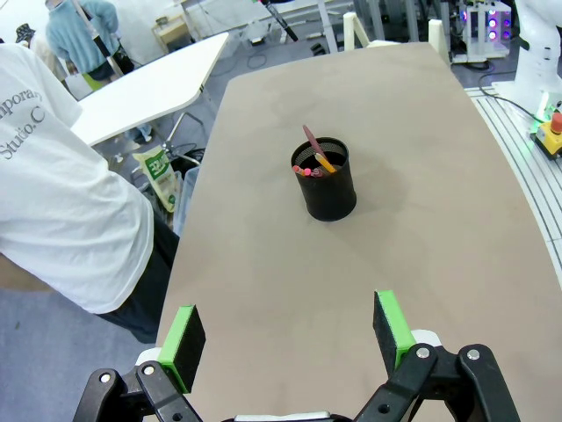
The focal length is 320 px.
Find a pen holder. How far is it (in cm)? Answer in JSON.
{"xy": [330, 197], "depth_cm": 44.4}
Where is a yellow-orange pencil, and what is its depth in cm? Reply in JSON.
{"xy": [319, 157], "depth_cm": 41.7}
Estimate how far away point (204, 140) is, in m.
2.443
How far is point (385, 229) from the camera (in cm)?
45.3
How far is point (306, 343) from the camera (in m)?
0.389
